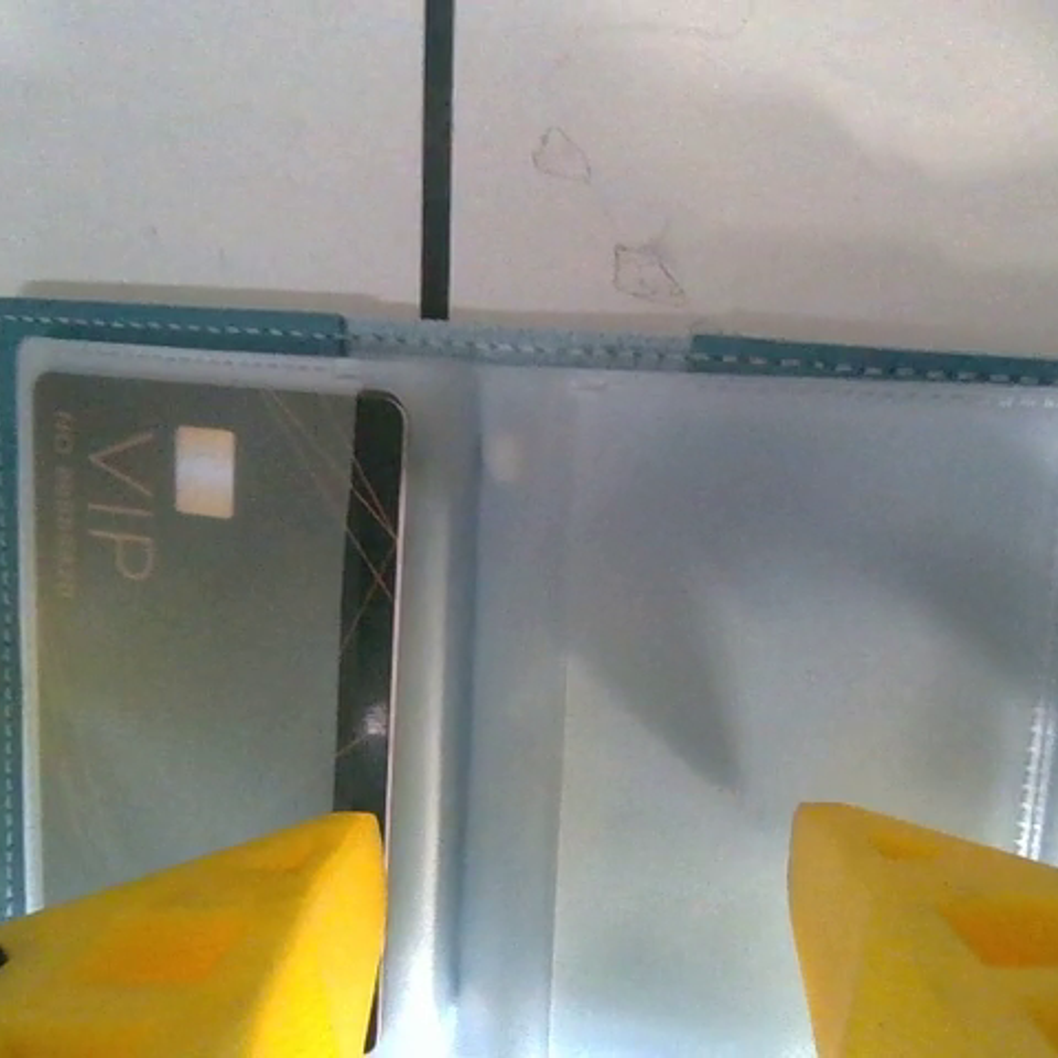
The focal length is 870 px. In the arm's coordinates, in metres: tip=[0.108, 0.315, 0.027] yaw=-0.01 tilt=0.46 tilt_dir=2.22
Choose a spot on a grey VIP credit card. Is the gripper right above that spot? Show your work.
Grey VIP credit card: at (192, 640)
Spot straight below the gripper: (614, 809)
Gap right in the picture ≈ -0.056 m
Gap up in the picture ≈ 0.019 m
Picture right, in the arm's axes = (cos(yaw), sin(yaw)) = (cos(-0.01), sin(-0.01)) = (1.000, -0.010)
Picture up, in the arm's axes = (-sin(yaw), cos(yaw)) = (0.010, 1.000)
Move = gap right × picture right + gap up × picture up = -0.056 × (1.000, -0.010) + 0.019 × (0.010, 1.000) = (-0.056, 0.020) m
Goal = tip + move = (0.108, 0.315) + (-0.056, 0.020) = (0.052, 0.335) m
Length of the move = √((-0.056)² + 0.020²) = 0.059 m
Lined up (within 0.02 m)? 0.059 ≥ 0.02, so no
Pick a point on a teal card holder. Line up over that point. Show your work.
Teal card holder: at (38, 331)
Spot straight below the gripper: (614, 809)
Gap right in the picture ≈ -0.083 m
Gap up in the picture ≈ 0.062 m
Picture right, in the arm's axes = (cos(yaw), sin(yaw)) = (cos(-0.01), sin(-0.01)) = (1.000, -0.010)
Picture up, in the arm's axes = (-sin(yaw), cos(yaw)) = (0.010, 1.000)
Move = gap right × picture right + gap up × picture up = -0.083 × (1.000, -0.010) + 0.062 × (0.010, 1.000) = (-0.082, 0.063) m
Goal = tip + move = (0.108, 0.315) + (-0.082, 0.063) = (0.026, 0.378) m
Length of the move = √((-0.082)² + 0.063²) = 0.103 m
Lined up already (within 0.02 m)? 0.103 ≥ 0.02, so no
